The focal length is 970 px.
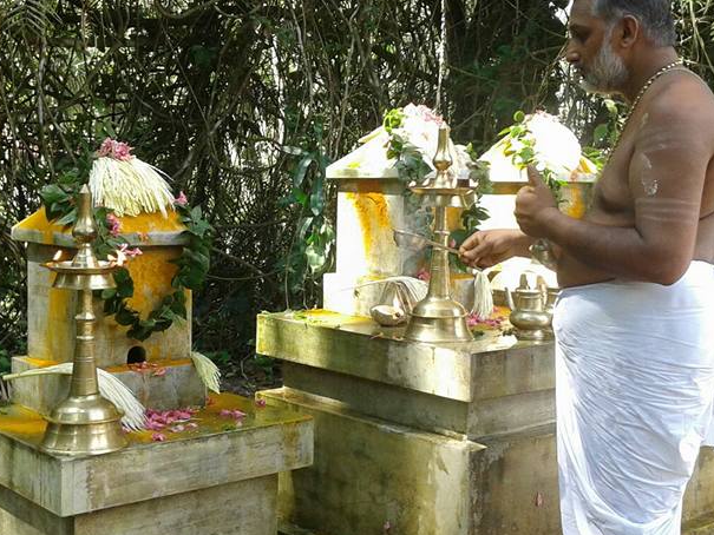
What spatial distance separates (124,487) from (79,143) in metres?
3.91

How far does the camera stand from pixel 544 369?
10.1ft

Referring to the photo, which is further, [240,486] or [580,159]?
[580,159]

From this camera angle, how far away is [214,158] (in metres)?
6.51

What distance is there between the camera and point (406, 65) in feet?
22.0

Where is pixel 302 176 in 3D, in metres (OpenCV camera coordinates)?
(-0.33, -0.56, 5.92)

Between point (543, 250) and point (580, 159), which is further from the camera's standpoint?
point (580, 159)

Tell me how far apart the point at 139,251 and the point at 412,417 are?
100cm

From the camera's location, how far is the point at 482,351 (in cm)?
289

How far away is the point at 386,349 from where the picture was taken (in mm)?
3118

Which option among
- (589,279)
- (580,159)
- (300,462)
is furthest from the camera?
(580,159)

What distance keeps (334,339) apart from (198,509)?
0.81 m

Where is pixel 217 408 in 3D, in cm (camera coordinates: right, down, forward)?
(-43, 43, 300)

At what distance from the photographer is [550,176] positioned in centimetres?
378

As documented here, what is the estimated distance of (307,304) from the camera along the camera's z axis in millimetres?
6097

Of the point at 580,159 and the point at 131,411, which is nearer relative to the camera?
the point at 131,411

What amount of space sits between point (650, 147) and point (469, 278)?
5.13ft

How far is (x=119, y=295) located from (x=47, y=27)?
318cm

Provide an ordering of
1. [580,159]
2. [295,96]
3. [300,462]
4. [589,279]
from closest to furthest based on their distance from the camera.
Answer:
[589,279], [300,462], [580,159], [295,96]

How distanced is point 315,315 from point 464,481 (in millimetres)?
1022

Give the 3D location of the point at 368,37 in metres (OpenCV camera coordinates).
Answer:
(0.08, -1.50, 6.33)

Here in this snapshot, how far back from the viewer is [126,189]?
285cm

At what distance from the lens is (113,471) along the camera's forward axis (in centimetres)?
248
